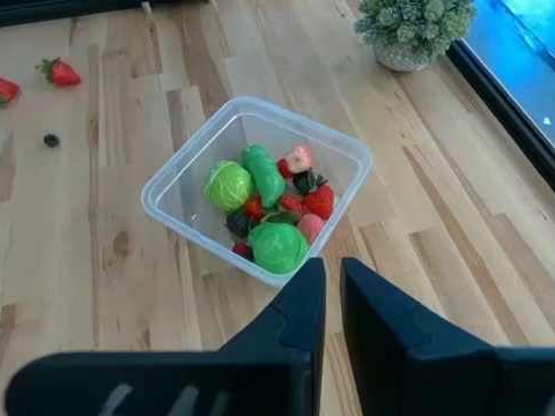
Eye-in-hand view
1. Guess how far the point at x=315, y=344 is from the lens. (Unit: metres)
0.062 m
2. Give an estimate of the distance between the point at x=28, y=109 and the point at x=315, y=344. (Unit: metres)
0.592 m
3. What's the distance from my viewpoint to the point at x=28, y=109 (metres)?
0.520 m
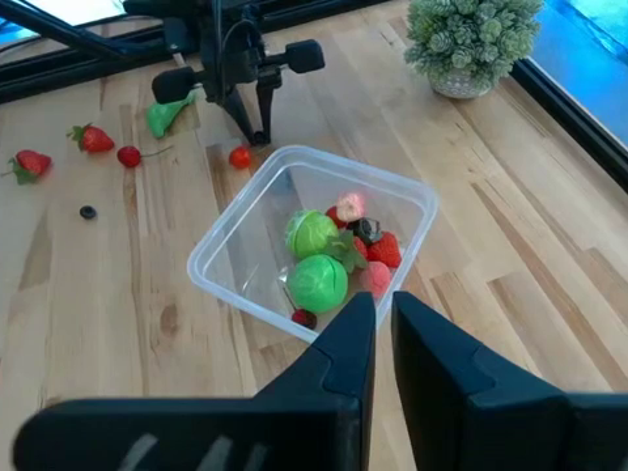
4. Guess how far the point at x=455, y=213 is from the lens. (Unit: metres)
0.444 m
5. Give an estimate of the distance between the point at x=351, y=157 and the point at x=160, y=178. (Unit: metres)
0.235 m
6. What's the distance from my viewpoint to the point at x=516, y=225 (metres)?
0.426 m
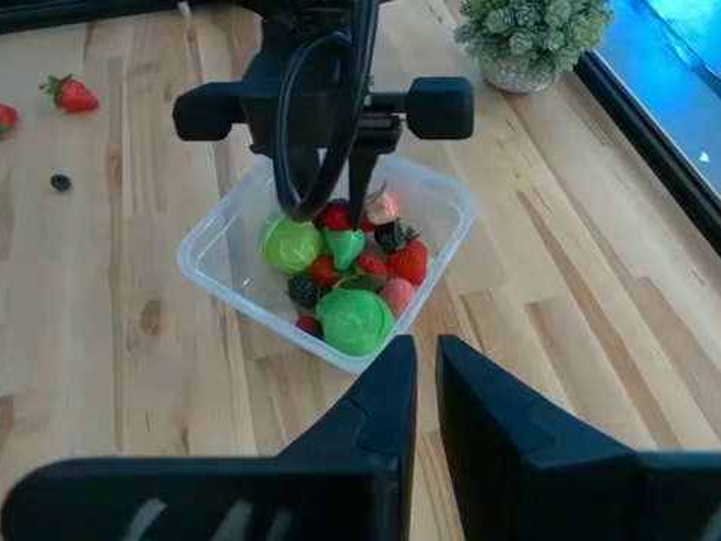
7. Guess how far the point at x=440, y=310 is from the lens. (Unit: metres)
0.398 m
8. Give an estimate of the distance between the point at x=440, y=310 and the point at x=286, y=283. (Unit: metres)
0.130 m
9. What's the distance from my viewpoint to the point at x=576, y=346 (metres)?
0.379 m
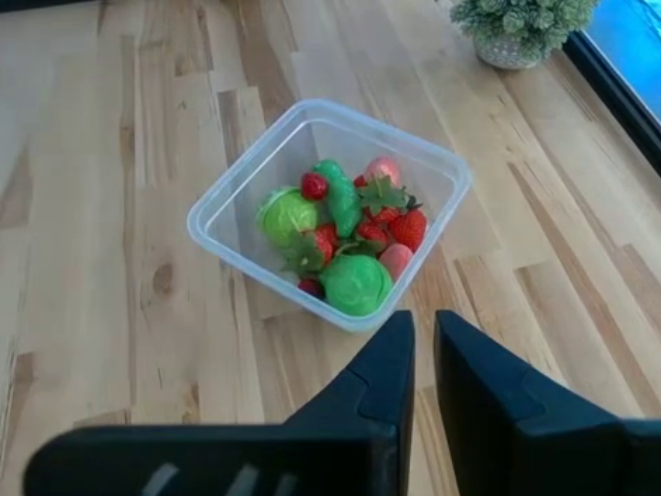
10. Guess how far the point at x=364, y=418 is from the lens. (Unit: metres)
0.059 m
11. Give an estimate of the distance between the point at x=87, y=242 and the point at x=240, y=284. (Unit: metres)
0.150 m
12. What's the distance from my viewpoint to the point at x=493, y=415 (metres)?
0.063 m
